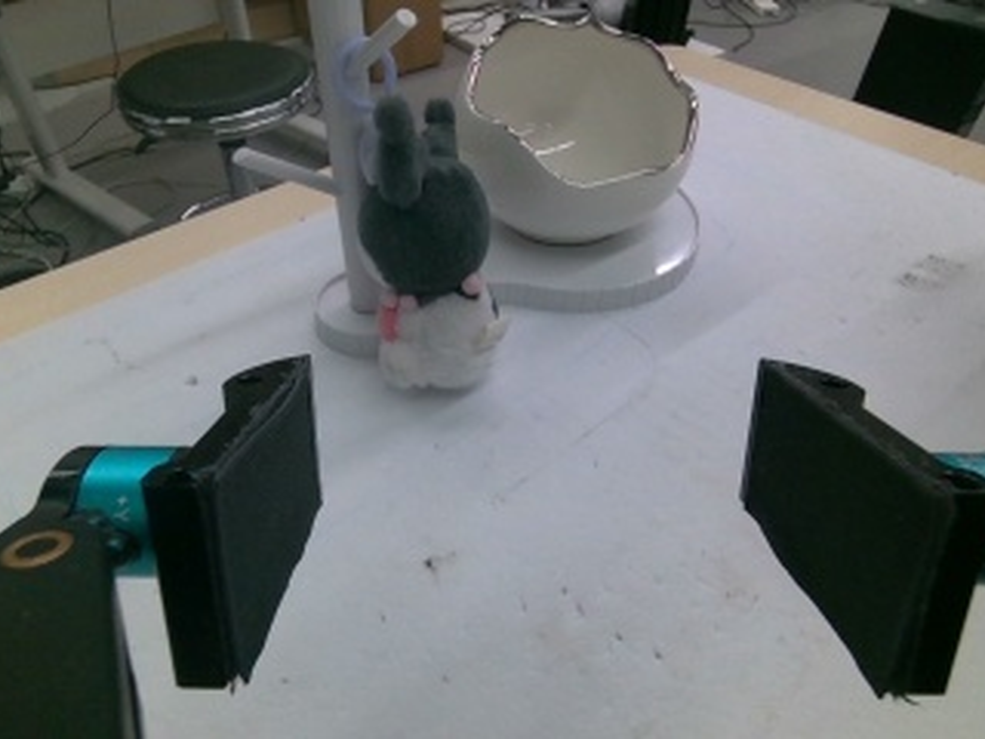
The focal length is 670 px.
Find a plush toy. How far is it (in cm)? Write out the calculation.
Pixel: (426, 214)
Opposite edges: (405, 103), (450, 386)
Span in pixels = √((450 - 405)² + (386 - 103)²) = 287 px
Physical span ≈ 12.1 cm
Depth = focal length · physical span / span in pixels = 670 · 12.1 / 287 = 28.2 cm
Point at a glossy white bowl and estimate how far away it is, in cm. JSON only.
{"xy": [580, 106], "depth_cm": 41.3}
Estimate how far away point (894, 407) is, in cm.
31.8
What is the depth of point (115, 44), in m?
1.640
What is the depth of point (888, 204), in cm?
45.1
